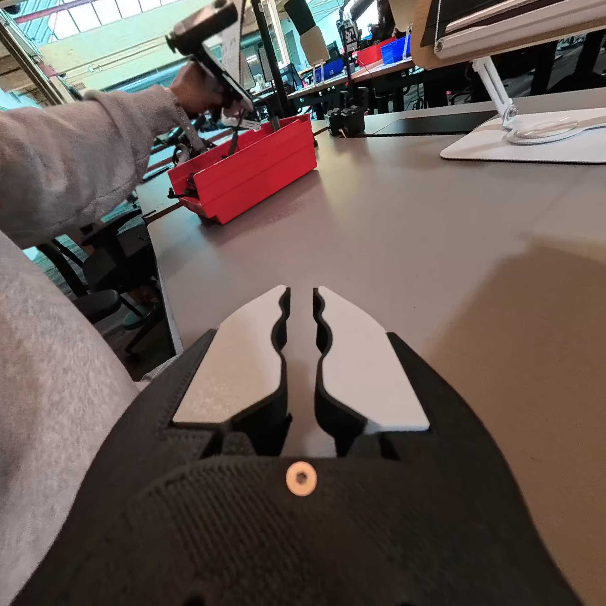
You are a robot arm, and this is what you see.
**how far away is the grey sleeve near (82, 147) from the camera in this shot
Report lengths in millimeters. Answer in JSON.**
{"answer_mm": 373}

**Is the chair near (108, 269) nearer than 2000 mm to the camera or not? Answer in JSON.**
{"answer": true}

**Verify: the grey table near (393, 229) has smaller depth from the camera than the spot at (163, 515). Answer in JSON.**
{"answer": false}

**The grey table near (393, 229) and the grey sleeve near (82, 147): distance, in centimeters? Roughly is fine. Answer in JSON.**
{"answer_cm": 46}

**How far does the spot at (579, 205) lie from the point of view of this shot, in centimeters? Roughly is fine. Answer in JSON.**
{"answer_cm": 25}

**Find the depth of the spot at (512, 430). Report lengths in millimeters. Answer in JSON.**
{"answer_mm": 140}

